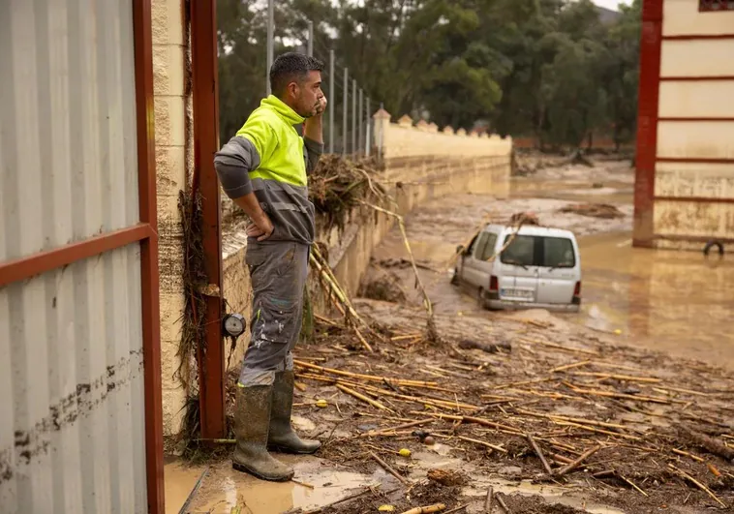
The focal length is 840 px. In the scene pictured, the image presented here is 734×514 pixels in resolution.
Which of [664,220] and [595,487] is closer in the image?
[595,487]

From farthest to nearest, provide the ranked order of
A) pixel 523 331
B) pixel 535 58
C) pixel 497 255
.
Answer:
pixel 535 58, pixel 497 255, pixel 523 331

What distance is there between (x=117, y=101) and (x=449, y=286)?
13.9 m

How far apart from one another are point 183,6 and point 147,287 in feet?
6.47

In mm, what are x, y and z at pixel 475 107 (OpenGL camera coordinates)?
(7790, 10663, -59781)

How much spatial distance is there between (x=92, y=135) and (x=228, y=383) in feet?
10.1

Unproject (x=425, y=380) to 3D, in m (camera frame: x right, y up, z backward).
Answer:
(0.48, -1.02, -6.85)

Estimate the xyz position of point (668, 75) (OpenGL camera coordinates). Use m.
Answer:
(7.86, 4.74, -21.78)

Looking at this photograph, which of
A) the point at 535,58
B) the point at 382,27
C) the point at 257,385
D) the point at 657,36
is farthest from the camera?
the point at 535,58

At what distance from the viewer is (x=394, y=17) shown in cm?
4991

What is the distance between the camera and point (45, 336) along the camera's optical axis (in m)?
2.49

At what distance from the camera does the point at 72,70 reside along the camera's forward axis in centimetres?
262

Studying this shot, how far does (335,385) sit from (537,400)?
5.33 feet

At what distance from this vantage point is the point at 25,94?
2.35m

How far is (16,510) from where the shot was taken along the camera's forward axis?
236 cm

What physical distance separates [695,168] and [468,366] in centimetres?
1653

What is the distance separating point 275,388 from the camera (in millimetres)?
4730

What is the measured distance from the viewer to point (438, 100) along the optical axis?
60.1 m

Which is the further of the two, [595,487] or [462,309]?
[462,309]

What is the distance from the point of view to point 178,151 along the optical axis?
4.54 metres

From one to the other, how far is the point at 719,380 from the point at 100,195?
7.85 meters

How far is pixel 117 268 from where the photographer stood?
3000 millimetres
